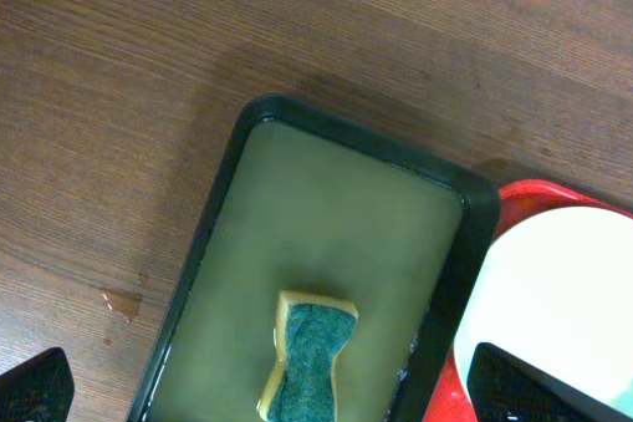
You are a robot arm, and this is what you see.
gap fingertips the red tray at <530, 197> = 11.7 inches
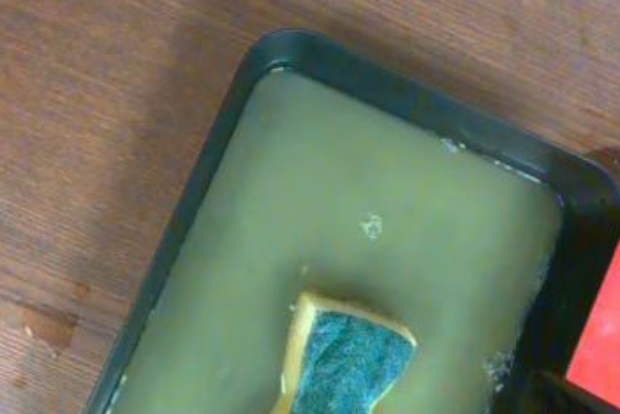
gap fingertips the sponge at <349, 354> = 6.8 inches
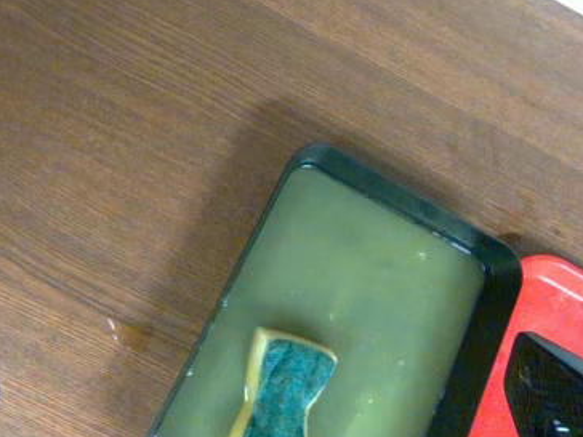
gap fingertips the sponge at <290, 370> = 10.4 inches
